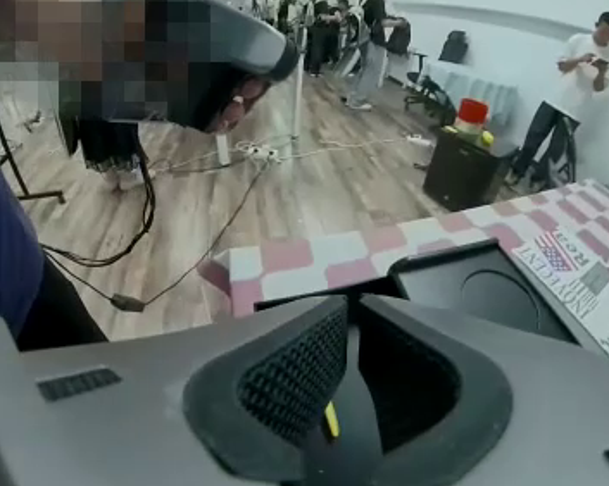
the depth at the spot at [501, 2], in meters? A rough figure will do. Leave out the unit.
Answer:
1.42
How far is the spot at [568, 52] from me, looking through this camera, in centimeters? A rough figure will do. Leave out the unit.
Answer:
92
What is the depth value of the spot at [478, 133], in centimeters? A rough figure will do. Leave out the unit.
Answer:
131
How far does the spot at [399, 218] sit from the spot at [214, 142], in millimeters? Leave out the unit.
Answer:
1561
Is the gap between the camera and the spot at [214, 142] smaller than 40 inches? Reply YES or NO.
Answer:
NO
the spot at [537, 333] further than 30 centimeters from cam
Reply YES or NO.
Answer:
NO
